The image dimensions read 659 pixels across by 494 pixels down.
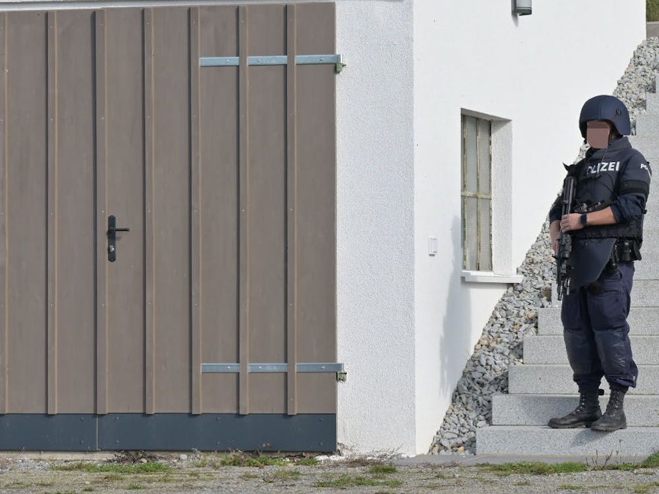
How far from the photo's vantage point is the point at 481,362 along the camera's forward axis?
1785 centimetres

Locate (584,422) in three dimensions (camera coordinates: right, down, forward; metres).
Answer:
(1.47, 1.01, 16.11)

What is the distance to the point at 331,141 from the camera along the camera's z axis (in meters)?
16.7

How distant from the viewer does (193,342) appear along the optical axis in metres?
16.7

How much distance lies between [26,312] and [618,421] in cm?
376

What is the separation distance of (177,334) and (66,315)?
732 mm

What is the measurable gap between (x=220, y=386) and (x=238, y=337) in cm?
32

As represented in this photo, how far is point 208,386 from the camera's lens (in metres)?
16.7

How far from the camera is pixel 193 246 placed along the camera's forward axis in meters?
16.8

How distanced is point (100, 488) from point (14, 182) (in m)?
3.43

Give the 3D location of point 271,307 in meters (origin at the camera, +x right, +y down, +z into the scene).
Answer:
(-0.35, 0.36, 16.68)

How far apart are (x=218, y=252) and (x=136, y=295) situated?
582mm

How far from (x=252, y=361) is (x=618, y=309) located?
7.51ft

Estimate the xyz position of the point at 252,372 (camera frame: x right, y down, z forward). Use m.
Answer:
(-0.46, 0.75, 16.65)

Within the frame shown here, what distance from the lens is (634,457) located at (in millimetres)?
15563

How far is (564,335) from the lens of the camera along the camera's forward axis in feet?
53.1

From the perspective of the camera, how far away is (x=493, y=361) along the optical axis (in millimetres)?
17835

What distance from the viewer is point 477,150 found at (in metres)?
19.3
